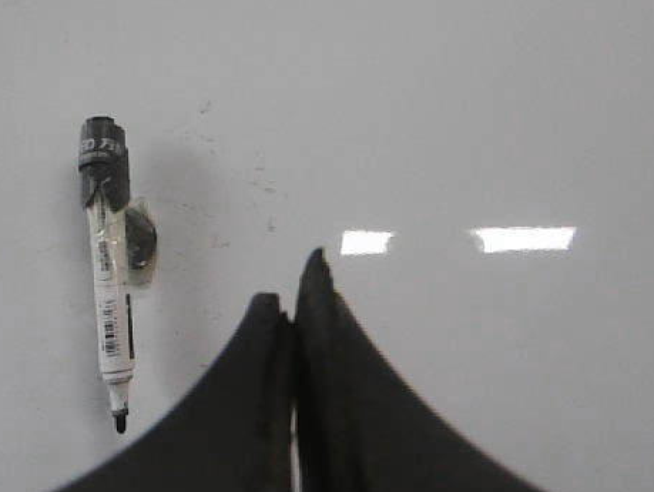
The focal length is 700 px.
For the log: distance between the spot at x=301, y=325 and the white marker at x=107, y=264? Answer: roughly 21.0 centimeters
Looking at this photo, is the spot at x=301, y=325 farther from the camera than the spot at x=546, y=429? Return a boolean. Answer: false
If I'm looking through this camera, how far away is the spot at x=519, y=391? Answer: 33.6 centimeters, roughly.
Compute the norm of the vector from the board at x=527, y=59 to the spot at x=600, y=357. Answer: Close to 14.7 centimeters.
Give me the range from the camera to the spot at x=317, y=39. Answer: About 34.4 centimeters.
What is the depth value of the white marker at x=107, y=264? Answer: About 30.8 centimeters from the camera.
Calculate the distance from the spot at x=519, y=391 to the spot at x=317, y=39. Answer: Roughly 19.4 centimeters.
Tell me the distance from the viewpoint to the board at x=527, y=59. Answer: Close to 34.8 centimeters.
